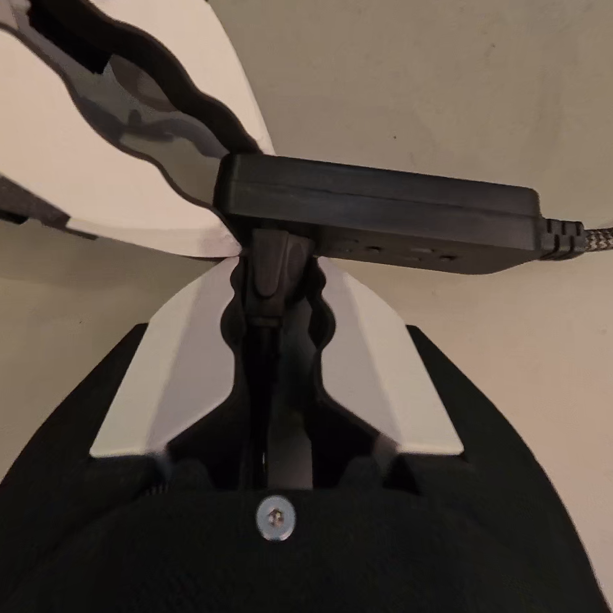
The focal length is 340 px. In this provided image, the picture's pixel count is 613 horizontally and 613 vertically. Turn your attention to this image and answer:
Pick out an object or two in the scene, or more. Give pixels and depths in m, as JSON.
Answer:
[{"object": "plug", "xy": [268, 271], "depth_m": 0.114}]

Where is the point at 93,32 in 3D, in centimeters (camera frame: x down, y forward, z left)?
(-7.3, 8.1, 5.7)

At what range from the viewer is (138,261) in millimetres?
139

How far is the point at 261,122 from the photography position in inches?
4.46

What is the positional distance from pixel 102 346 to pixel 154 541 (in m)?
0.107

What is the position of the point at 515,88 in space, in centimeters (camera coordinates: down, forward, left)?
(-11.2, 17.3, -10.5)

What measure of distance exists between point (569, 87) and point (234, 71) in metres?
0.178

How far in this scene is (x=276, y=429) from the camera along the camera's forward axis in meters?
0.138

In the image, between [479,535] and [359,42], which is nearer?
[479,535]

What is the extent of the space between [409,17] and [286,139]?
9.8 centimetres

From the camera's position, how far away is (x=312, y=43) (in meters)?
0.163

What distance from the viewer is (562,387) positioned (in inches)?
6.10

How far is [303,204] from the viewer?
11.1 cm

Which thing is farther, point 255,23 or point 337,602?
point 255,23

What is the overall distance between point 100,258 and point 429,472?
0.465 ft

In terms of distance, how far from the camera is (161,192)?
3.58 inches

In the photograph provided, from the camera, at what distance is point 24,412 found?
12.7 cm
